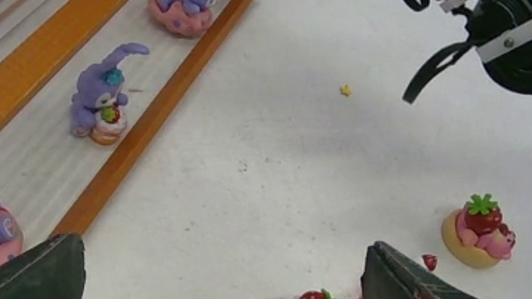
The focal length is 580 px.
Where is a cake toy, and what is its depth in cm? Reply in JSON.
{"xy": [478, 237], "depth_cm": 51.8}
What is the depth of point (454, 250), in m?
0.534
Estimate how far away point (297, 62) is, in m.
0.593
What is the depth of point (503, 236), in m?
0.520
